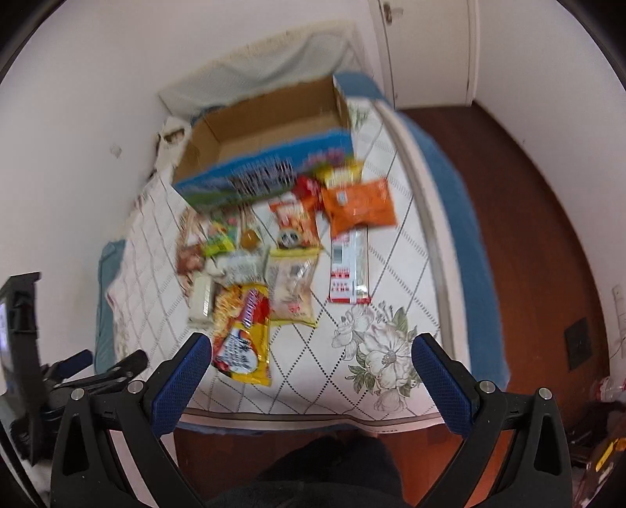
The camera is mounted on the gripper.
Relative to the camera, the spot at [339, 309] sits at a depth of 263 mm.
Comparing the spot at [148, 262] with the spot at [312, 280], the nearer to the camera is the spot at [312, 280].
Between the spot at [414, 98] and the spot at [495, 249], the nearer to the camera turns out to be the spot at [495, 249].
